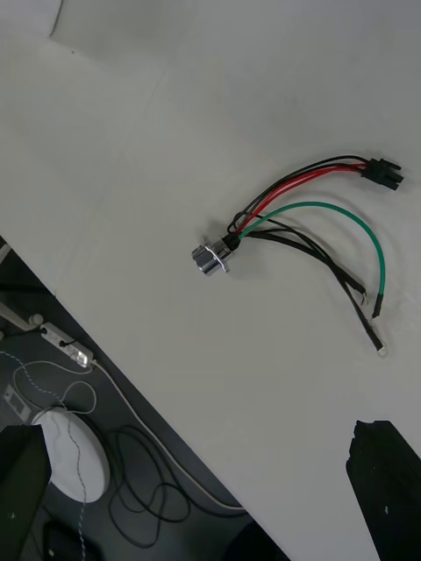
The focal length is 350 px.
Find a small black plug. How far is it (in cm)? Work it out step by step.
Position in the image: (381, 172)
Opposite edges: (367, 165), (402, 180)
Apparent size = √((402 − 367)² + (180 − 165)²) = 38 px
Actual size ≈ 2.5 cm
Depth = focal length × actual size ÷ apparent size = 350 × 2.5 ÷ 38 = 23.0 cm
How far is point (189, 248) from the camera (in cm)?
32.6
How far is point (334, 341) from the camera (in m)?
0.285
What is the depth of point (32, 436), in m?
0.096
